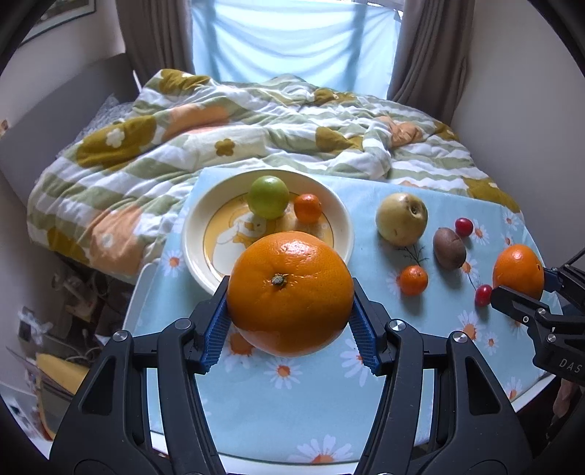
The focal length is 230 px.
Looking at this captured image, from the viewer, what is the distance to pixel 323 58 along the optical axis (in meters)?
1.140

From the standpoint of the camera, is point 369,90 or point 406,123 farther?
point 369,90

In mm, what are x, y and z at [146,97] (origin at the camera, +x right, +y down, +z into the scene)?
(-644, -559, 734)

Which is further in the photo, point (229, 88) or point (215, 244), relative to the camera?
point (229, 88)

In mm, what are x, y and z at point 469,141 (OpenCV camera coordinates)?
(1016, -466, 925)

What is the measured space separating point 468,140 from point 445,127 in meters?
0.191

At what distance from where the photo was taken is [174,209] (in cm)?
51.5

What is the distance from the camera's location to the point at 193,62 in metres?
1.080

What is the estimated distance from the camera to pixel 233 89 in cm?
75.3

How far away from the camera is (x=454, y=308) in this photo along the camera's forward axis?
0.224 m

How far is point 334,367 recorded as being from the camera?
191 mm

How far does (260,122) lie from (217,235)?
2.143 ft

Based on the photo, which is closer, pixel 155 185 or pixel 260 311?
pixel 260 311

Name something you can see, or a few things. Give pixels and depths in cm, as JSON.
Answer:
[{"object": "glazed plate", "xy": [197, 234], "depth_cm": 26.2}]

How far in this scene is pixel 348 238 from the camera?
24.7cm

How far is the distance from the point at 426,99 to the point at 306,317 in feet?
5.202

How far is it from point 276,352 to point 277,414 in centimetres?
15.3

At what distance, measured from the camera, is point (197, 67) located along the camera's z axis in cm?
113.1
